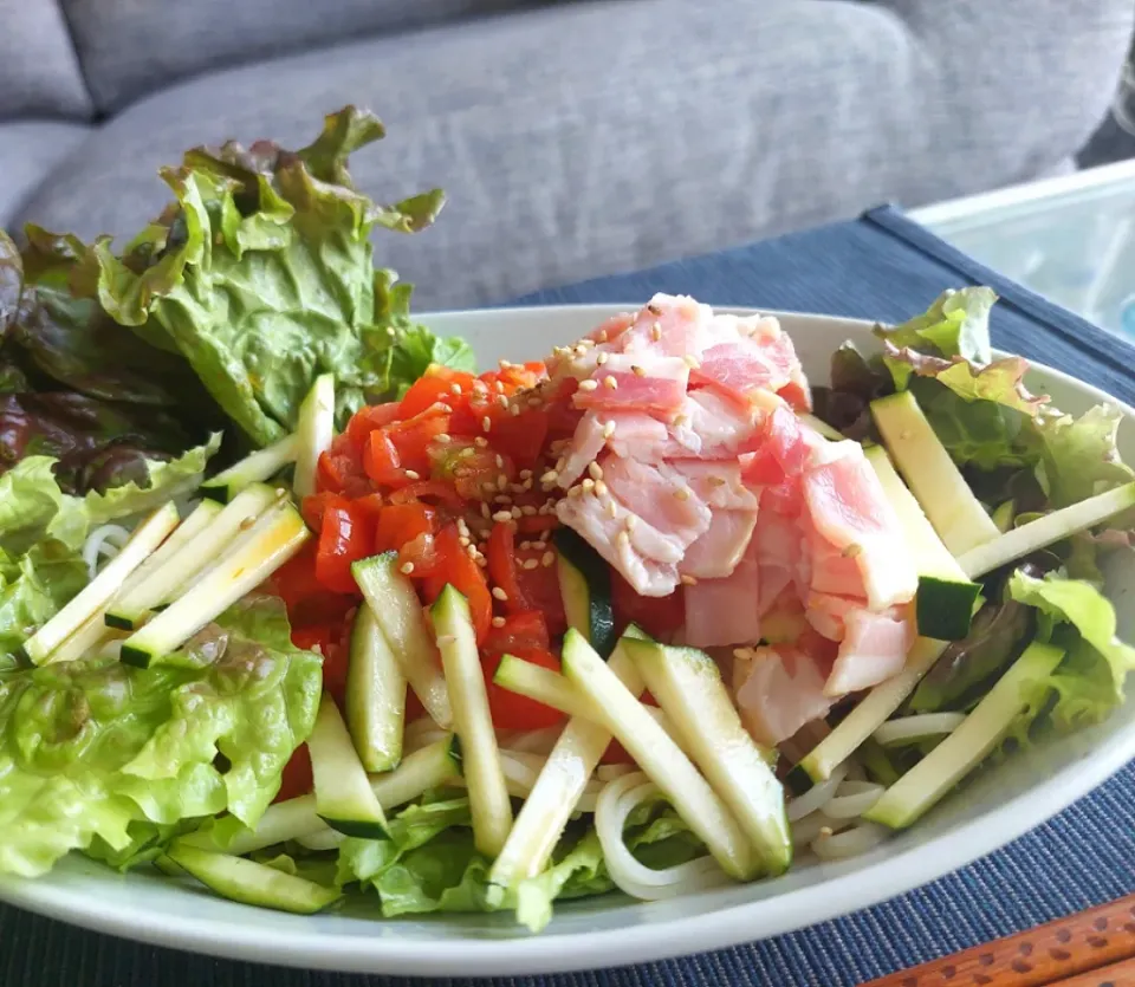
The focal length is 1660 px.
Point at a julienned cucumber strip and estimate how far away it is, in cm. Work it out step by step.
Position in the image: (473, 721)
Opposite edges: (447, 584), (497, 854)
Size in pixels = √((497 - 447)² + (854 - 584)²) = 275 px
Physical size ≈ 4.7 cm
Distance = focal length · physical size / size in pixels = 1660 · 4.7 / 275 = 28.4 cm
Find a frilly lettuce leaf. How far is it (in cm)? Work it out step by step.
Position in the image: (268, 274)
Opposite edges: (164, 348), (439, 192)
Size in pixels = √((439 - 164)² + (348 - 192)²) = 316 px
Physical size ≈ 7.0 cm
Distance = focal length · physical size / size in pixels = 1660 · 7.0 / 316 = 36.8 cm
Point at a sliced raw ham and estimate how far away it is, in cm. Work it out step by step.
Position in the image: (858, 524)
Opposite edges: (822, 447), (897, 603)
Size in pixels = √((897 - 822)² + (603 - 447)²) = 173 px
Physical size ≈ 3.0 cm
Distance = focal length · physical size / size in pixels = 1660 · 3.0 / 173 = 28.8 cm
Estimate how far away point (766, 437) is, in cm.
30.0
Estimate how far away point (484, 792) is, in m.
0.28
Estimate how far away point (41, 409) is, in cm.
35.6
